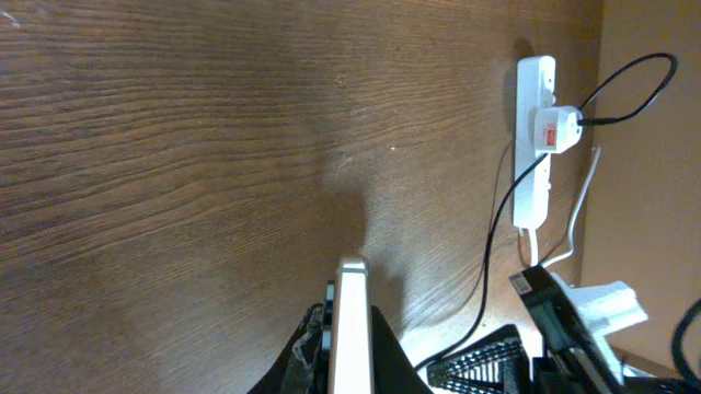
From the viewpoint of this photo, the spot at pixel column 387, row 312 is 287 mm away.
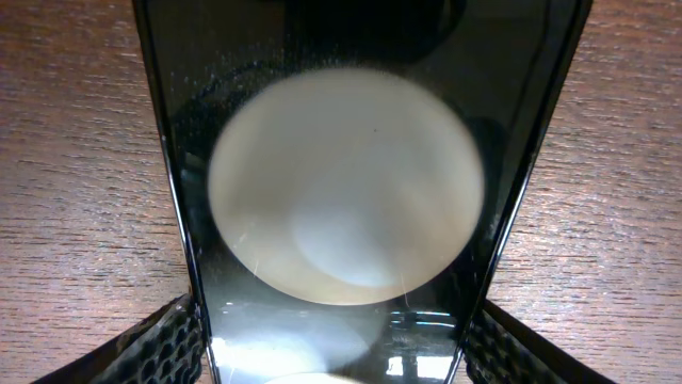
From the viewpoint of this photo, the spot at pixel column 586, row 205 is 82 mm away.
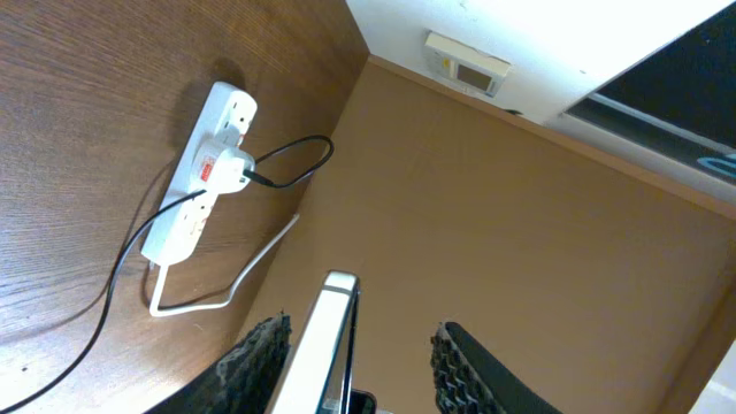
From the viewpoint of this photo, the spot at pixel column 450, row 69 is 596 mm away.
